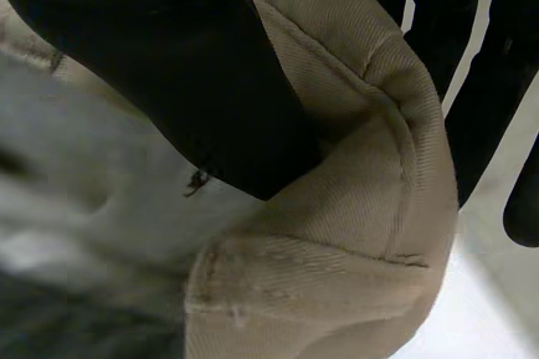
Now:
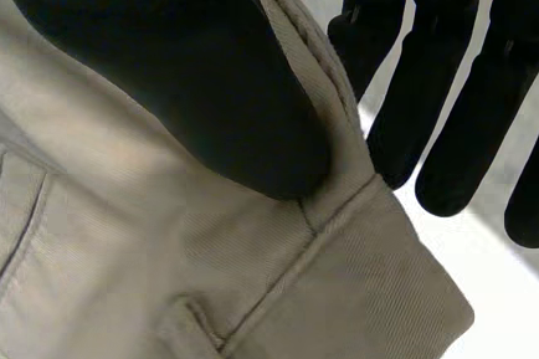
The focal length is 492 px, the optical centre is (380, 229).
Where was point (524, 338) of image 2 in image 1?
[483, 355]
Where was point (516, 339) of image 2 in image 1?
[475, 354]
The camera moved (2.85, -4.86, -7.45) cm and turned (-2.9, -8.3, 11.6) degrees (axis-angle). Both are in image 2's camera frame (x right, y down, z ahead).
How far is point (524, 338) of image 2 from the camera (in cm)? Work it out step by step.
Match in image 1: (483, 355)
Lens distortion: small
Corrected for the turn = (483, 355) rotated by (2.9, 8.3, -11.6) degrees = (580, 303)
Disparity in x = 580 − 524 = 56 px
Pixels from centre = 580 − 380 = 200 px
Depth = (focal length × move right − pixels from centre × move ahead) / disparity = (492 × 2.85 − 200 × (-7.45)) / 56 = (1402.2 − (-1490)) / 56 = 2892.2 / 56 = 51.6 cm
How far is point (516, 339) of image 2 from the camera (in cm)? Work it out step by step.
Match in image 1: (475, 354)
Lens distortion: small
Corrected for the turn = (475, 354) rotated by (2.9, 8.3, -11.6) degrees = (572, 303)
Disparity in x = 572 − 516 = 56 px
Pixels from centre = 572 − 380 = 192 px
Depth = (focal length × move right − pixels from centre × move ahead) / disparity = (492 × 2.85 − 192 × (-7.45)) / 56 = (1402.2 − (-1430.4)) / 56 = 2832.6 / 56 = 50.6 cm
